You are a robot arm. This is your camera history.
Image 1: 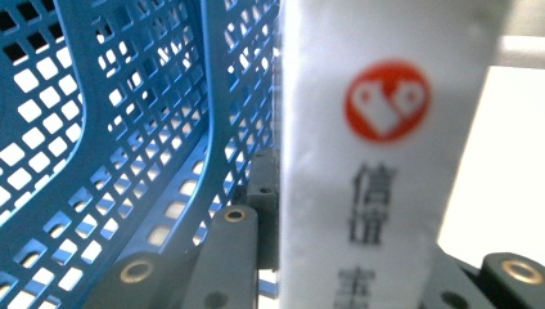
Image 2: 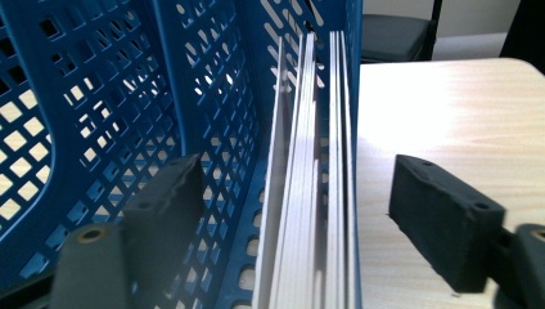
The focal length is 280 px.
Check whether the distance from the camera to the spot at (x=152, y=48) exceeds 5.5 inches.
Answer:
Yep.
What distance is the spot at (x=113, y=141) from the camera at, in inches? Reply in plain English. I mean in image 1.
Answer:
From where the picture was taken, the spot at (x=113, y=141) is about 7.2 inches away.
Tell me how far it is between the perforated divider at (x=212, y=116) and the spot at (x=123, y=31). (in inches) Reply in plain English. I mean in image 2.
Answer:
distance from the perforated divider at (x=212, y=116) to the spot at (x=123, y=31) is roughly 4.2 inches
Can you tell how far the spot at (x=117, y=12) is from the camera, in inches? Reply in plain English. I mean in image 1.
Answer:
The estimated depth of the spot at (x=117, y=12) from the camera is 6.8 inches.
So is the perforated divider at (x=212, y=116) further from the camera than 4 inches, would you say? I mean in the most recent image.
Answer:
Yep.
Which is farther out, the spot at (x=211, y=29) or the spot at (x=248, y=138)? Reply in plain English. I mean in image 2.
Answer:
Of the spot at (x=211, y=29) and the spot at (x=248, y=138), the one farther from the camera is the spot at (x=248, y=138).
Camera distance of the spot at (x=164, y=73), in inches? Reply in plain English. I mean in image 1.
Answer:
The camera sees the spot at (x=164, y=73) at a depth of 8.6 inches.
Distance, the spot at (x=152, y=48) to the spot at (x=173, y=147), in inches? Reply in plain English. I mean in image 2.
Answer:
Measured in 3D, the distance from the spot at (x=152, y=48) to the spot at (x=173, y=147) is 3.7 inches.
